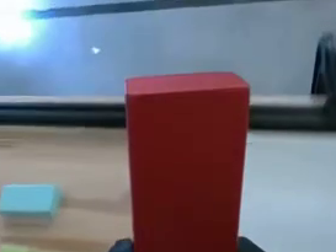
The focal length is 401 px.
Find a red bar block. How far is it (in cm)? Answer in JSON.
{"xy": [186, 150], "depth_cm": 8.2}
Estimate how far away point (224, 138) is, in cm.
8.1
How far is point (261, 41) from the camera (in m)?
1.65
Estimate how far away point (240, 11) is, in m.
1.77
